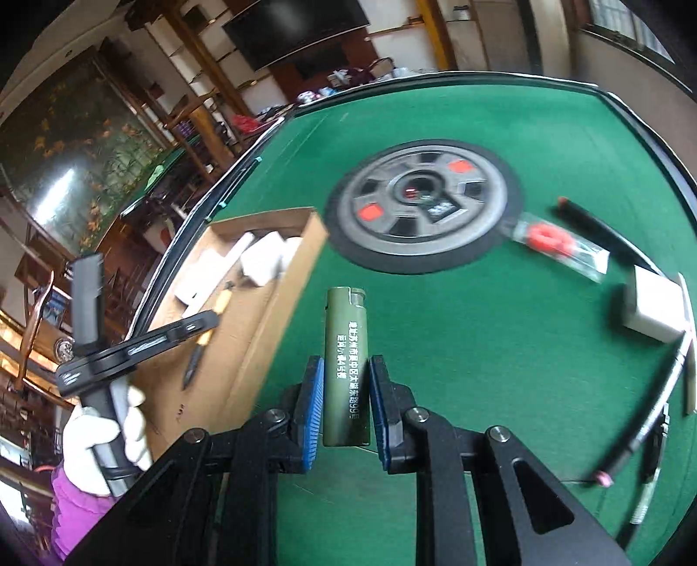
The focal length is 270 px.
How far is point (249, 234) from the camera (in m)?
0.336
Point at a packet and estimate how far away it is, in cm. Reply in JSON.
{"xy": [562, 248], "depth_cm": 16.8}
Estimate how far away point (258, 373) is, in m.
0.216
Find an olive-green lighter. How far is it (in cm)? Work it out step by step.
Location: (346, 366)
Endpoints: (325, 366), (365, 366)
Size in the image = 365 - 325 = 40 px
Real size ≈ 1.7 cm
Depth = focal length * real size / size in the image = 270 * 1.7 / 40 = 11.5 cm
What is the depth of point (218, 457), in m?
0.058
